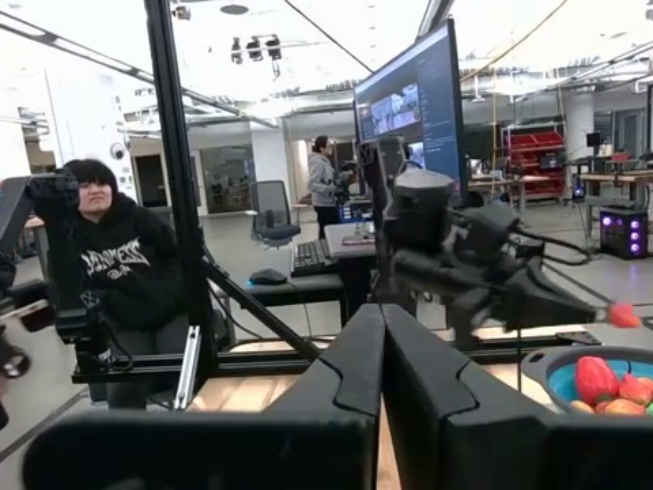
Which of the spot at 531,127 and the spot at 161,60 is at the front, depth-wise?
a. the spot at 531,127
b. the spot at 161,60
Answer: b. the spot at 161,60
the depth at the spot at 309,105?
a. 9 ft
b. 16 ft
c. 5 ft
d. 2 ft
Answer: b. 16 ft
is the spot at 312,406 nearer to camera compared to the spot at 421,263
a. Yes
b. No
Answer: a. Yes
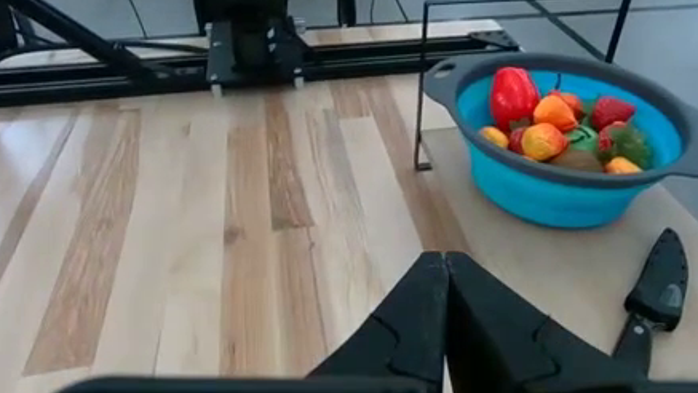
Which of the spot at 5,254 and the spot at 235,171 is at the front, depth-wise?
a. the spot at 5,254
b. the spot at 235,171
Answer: a. the spot at 5,254
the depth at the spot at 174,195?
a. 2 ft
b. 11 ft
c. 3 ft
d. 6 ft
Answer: a. 2 ft
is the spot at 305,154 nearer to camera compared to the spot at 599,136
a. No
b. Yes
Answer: a. No
